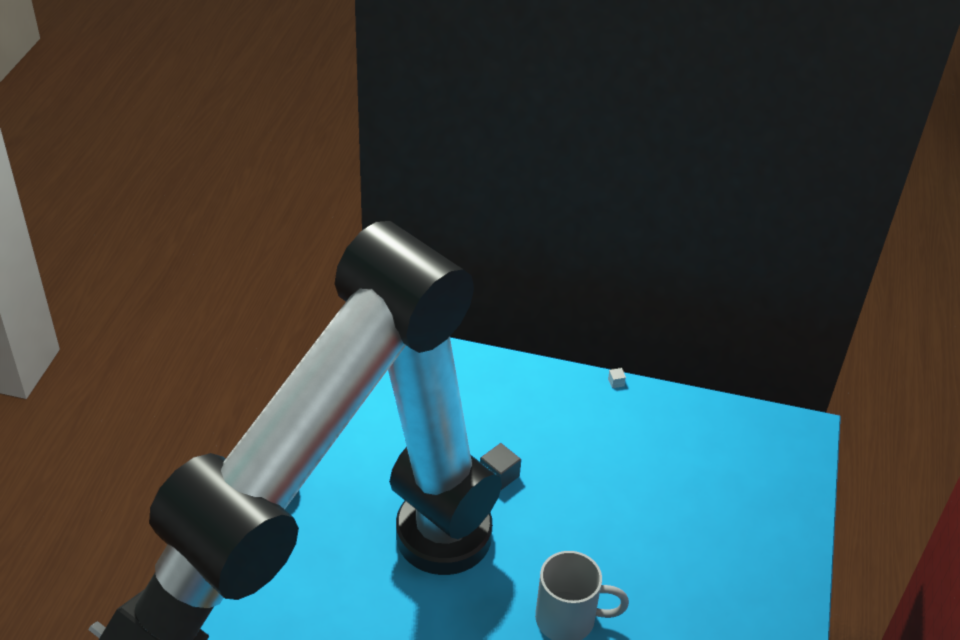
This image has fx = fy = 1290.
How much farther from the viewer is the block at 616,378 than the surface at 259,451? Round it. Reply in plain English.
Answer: My estimate is 0.7 m.
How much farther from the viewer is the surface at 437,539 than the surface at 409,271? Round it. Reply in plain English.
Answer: My estimate is 0.4 m.
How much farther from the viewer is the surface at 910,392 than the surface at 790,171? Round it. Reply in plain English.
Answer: My estimate is 1.3 m.
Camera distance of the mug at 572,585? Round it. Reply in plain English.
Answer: Close to 1.6 m.
